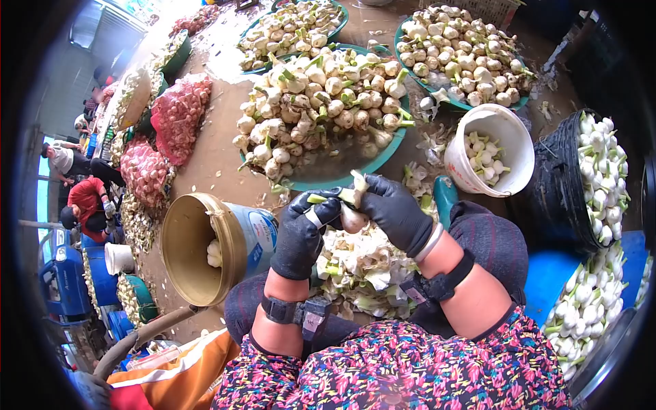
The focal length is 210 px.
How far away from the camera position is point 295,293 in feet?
0.915

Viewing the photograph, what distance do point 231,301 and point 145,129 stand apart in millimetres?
1771

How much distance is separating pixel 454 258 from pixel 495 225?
11.8 cm

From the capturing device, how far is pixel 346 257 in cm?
51.5

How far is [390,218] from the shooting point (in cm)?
24.0

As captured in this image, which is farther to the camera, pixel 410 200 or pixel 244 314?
pixel 244 314

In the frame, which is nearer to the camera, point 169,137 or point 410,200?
point 410,200

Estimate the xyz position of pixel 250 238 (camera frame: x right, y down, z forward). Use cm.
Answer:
(-24.7, 9.7, 54.6)

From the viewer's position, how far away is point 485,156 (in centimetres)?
57.8

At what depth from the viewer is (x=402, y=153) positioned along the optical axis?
733mm

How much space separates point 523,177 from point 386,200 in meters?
0.549

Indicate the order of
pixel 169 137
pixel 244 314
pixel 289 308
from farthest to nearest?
pixel 169 137
pixel 244 314
pixel 289 308

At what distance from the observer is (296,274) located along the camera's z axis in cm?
27.2

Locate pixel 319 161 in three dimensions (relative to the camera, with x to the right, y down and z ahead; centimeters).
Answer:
(-6.1, -13.0, 63.8)

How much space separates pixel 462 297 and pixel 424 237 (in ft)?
0.303

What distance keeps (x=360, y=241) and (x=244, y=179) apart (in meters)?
0.616

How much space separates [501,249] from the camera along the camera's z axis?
225 mm

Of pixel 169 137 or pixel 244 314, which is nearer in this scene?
pixel 244 314

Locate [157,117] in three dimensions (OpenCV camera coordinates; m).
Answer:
(-1.062, -0.504, 0.799)

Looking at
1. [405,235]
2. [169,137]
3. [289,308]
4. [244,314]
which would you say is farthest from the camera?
[169,137]

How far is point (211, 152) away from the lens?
97.2 cm

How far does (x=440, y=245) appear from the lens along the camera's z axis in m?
0.225

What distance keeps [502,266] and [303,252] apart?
277 millimetres
